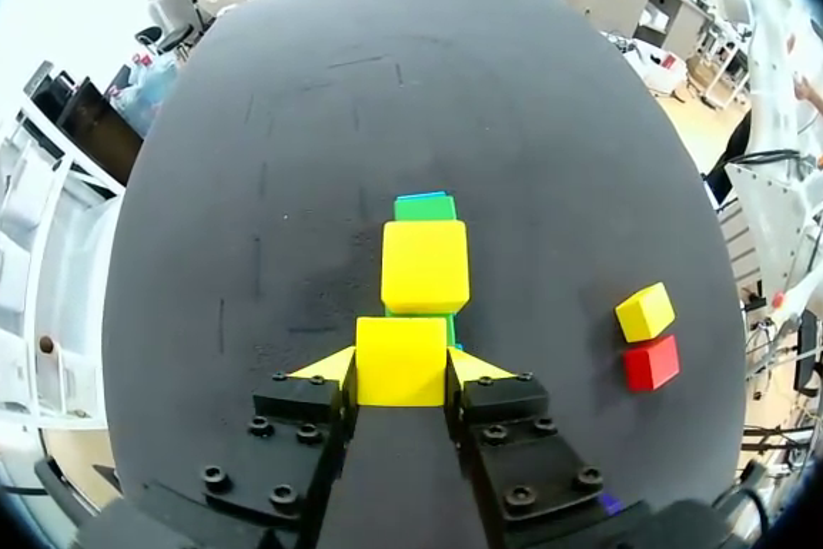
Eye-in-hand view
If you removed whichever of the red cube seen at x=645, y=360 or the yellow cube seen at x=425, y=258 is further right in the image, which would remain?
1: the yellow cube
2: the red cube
1
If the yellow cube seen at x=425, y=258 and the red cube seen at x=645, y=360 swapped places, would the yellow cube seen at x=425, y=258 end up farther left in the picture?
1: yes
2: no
2
